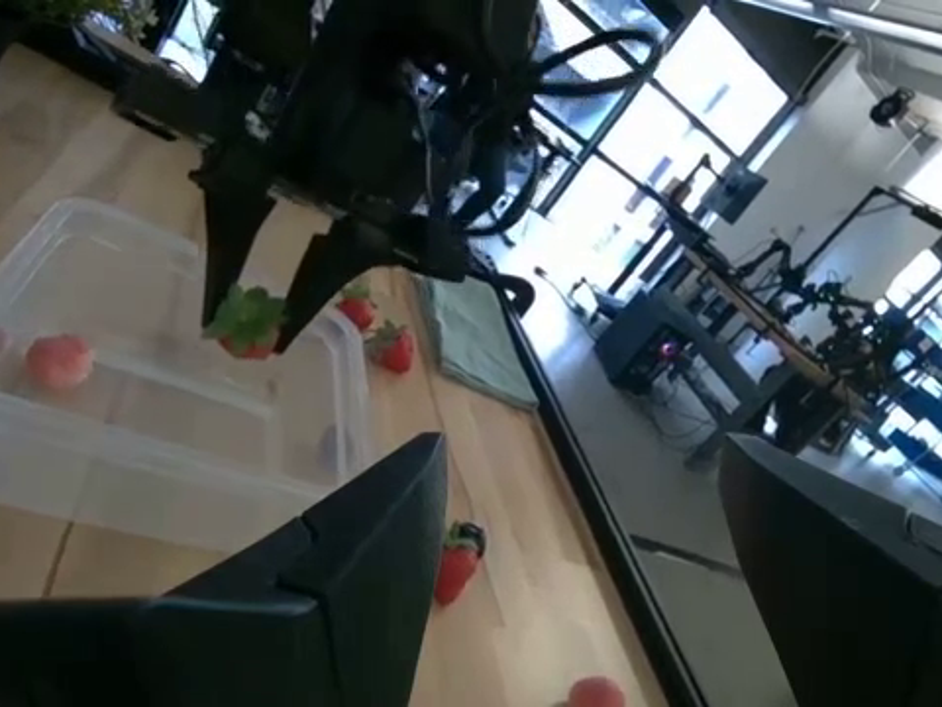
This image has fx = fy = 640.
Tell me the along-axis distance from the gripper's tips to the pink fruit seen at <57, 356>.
Roughly 19.3 cm.
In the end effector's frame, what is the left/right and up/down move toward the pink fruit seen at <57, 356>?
It's 24.6 cm left and 5.4 cm down in the gripper's frame.
